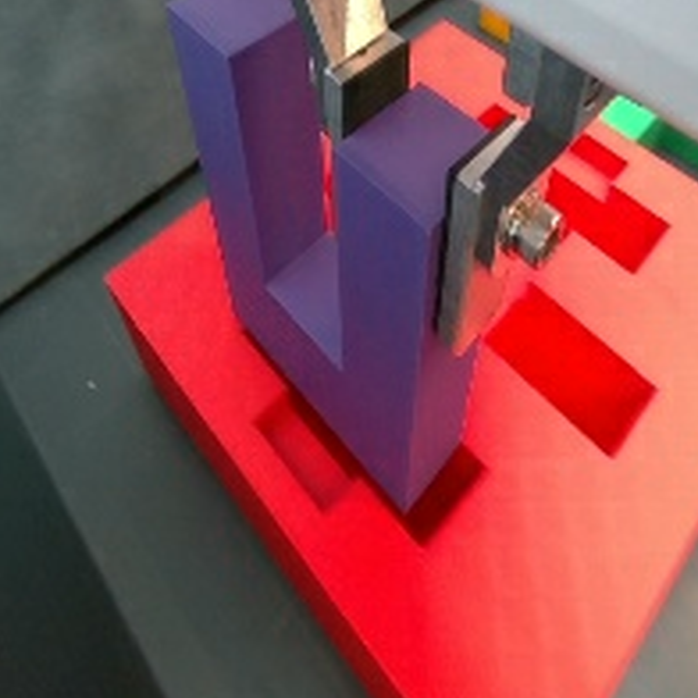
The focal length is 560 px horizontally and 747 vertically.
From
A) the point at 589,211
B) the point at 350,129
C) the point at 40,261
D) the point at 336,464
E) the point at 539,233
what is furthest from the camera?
the point at 40,261

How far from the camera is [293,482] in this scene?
20.1 cm

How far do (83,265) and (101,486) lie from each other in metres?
0.119

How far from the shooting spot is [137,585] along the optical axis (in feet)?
0.792

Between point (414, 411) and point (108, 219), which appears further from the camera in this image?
point (108, 219)

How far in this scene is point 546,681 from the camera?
6.40 inches

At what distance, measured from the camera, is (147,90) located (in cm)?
35.5

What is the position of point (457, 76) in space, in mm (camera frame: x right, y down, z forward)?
(61, -114, 313)

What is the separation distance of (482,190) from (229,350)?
144mm

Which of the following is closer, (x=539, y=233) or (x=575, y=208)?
(x=539, y=233)

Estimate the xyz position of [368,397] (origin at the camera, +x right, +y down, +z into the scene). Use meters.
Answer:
(0.006, 0.012, 0.179)

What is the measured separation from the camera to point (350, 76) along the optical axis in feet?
0.431

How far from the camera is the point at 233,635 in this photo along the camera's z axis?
0.228 m

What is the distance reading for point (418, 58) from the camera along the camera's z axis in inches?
12.78

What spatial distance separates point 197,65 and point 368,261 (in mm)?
74

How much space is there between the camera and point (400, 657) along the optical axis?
6.67 inches

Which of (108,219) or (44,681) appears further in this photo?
(108,219)

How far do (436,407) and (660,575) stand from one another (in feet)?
0.284

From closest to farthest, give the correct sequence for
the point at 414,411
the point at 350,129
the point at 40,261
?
the point at 350,129
the point at 414,411
the point at 40,261

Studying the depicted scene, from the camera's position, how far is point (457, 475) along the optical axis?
212 mm

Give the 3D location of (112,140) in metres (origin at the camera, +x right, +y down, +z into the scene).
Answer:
(-0.142, -0.094, 0.346)

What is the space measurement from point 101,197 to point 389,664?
10.89 inches

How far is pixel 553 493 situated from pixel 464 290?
0.304ft
